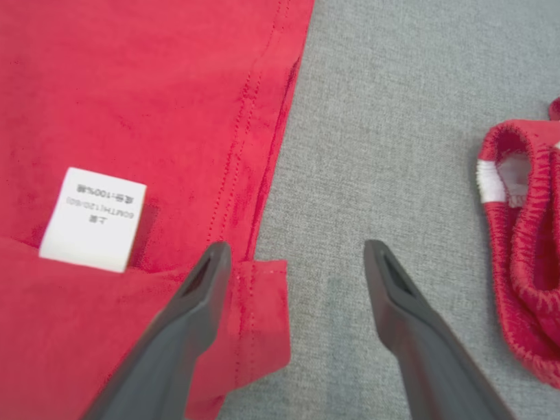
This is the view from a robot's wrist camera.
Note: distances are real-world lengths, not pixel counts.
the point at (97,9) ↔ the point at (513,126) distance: 205mm
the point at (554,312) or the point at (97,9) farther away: the point at (97,9)
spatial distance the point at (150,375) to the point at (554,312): 158mm
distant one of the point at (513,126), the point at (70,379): the point at (513,126)
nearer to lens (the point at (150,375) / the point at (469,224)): the point at (150,375)
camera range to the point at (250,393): 129mm
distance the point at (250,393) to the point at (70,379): 63mm
